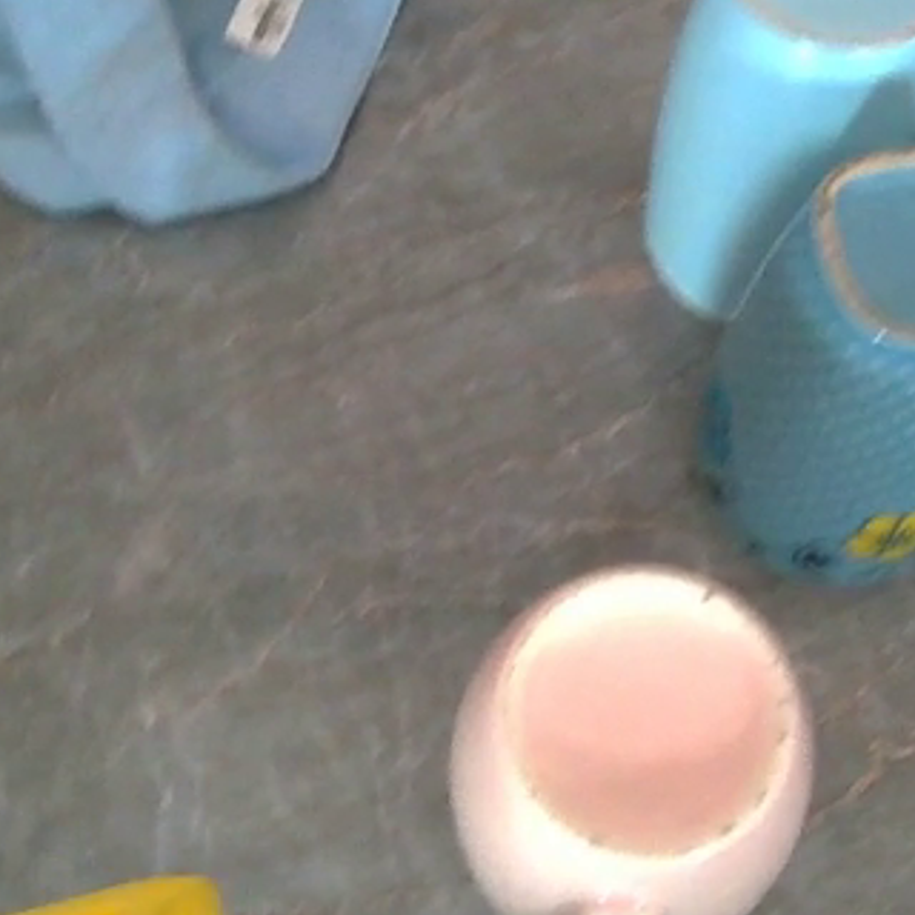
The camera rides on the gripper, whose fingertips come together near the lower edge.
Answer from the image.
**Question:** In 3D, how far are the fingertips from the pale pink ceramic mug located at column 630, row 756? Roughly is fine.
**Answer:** 10cm

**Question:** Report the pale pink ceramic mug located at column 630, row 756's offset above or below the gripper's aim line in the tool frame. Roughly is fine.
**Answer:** 5cm down

